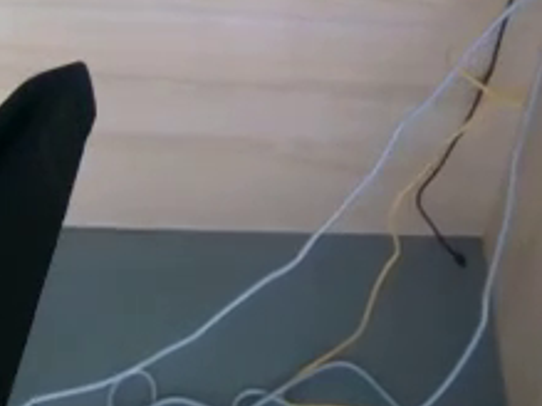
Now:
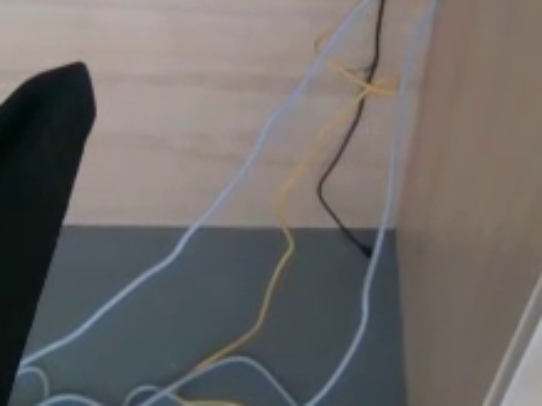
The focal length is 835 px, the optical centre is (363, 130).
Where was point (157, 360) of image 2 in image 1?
[260, 364]
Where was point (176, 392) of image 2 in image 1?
[283, 396]
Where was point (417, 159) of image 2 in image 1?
[526, 168]
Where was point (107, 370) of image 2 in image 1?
[215, 373]
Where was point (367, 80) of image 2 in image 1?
[488, 90]
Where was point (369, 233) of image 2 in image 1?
[468, 242]
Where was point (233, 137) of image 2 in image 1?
[339, 144]
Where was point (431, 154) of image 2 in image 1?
out of view
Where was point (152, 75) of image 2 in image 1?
[268, 82]
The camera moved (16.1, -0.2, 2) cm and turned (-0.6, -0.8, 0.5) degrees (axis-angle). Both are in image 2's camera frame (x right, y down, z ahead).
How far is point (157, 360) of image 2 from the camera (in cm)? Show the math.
Match in image 1: (260, 364)
Lens distortion: small
With the camera's turn undone = (260, 364) rotated by (0.6, 0.8, -0.5) degrees = (274, 355)
Shift in x = 274 - 157 = 117 px
Pixels from centre = 274 - 363 = -89 px
Depth = (focal length * move right - pixels from centre * move ahead) / shift = (835 * 16.1 - (-89) * 2) / 117 = (13443.5 - (-178)) / 117 = 13621.5 / 117 = 116.4 cm
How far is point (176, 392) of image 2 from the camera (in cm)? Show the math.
Match in image 1: (283, 396)
Lens distortion: small
With the camera's turn undone = (283, 396) rotated by (0.6, 0.8, -0.5) degrees = (297, 387)
Shift in x = 297 - 176 = 121 px
Pixels from centre = 297 - 363 = -66 px
Depth = (focal length * move right - pixels from centre * move ahead) / shift = (835 * 16.1 - (-66) * 2) / 121 = (13443.5 - (-132)) / 121 = 13575.5 / 121 = 112.2 cm
